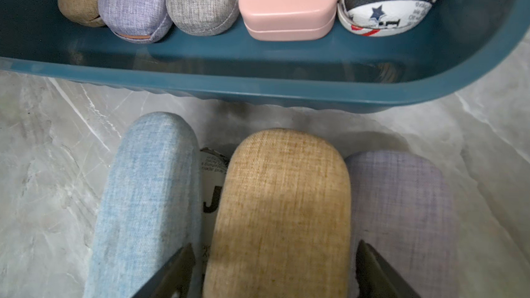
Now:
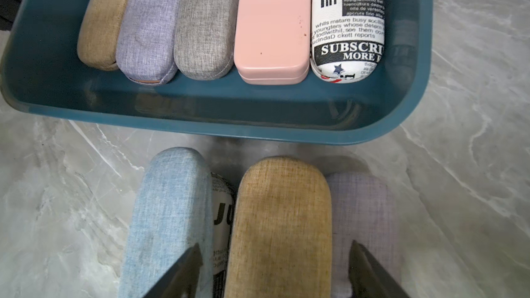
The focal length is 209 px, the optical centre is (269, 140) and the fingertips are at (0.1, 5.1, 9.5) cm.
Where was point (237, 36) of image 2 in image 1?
out of view
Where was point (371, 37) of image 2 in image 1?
out of view
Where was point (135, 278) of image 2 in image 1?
[98, 280]
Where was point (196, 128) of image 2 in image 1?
[182, 82]
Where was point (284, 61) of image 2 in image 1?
[303, 4]
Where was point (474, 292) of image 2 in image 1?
out of view
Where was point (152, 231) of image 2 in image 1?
[119, 222]
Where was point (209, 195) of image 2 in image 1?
[196, 176]
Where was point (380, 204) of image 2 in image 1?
[432, 194]
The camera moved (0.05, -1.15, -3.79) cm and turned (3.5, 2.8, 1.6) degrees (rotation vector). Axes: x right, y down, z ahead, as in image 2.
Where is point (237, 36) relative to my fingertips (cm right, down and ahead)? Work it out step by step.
In image 1: out of view, so can't triangulate
Depth ≈ 19.3 cm
Right of the camera ≈ -2.9 cm
Down from the camera ≈ -9.0 cm
From the fingertips = (right, down, depth) - fingertips = (-2.9, -9.0, 19.3) - (0.1, 5.1, 9.5) = (-3.0, -14.1, 9.8) cm
Between the fingers? no
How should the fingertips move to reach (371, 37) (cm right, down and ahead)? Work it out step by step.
In image 1: out of view, so can't triangulate
Depth ≈ 16.9 cm
Right of the camera ≈ 8.2 cm
Down from the camera ≈ -7.8 cm
From the fingertips = (right, down, depth) - fingertips = (8.2, -7.8, 16.9) - (0.1, 5.1, 9.5) = (8.1, -12.9, 7.4) cm
Between the fingers? no
